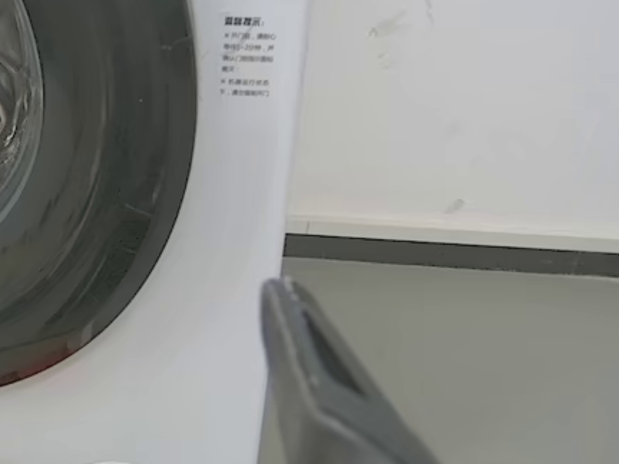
**Question:** Report the depth value at pixel (79,308).
(1) 712 millimeters
(2) 1119 millimeters
(3) 453 millimeters
**Answer:** 3

**Question:** How far is pixel (602,461) from me, looking through this camera?
(1) 1867 millimeters
(2) 883 millimeters
**Answer:** 2

**Question:** Distance of pixel (410,118) from camera < 600 millimeters?
(1) No
(2) Yes
**Answer:** 1

**Question:** what is distance of pixel (609,297) to the camera
(1) 1180 millimeters
(2) 2451 millimeters
**Answer:** 1

**Question:** What's the z-distance of pixel (29,353) from the camera?
(1) 744 millimeters
(2) 468 millimeters
(3) 1185 millimeters
(4) 294 millimeters
**Answer:** 2

**Question:** Please determine how far apart pixel (29,353) and pixel (79,308) are.
(1) 27 millimeters
(2) 57 millimeters
(3) 121 millimeters
(4) 13 millimeters
**Answer:** 2

